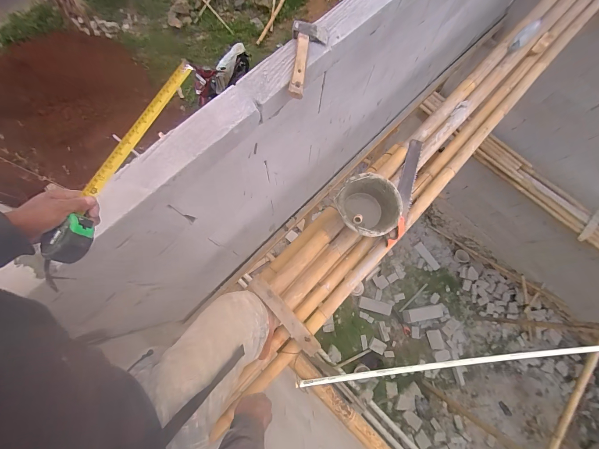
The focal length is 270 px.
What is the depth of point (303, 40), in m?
0.699
